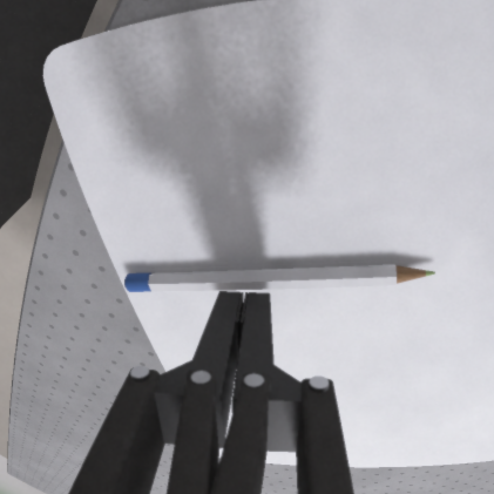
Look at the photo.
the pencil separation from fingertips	0.017 meters
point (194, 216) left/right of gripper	left
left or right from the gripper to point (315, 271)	right
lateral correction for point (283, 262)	right
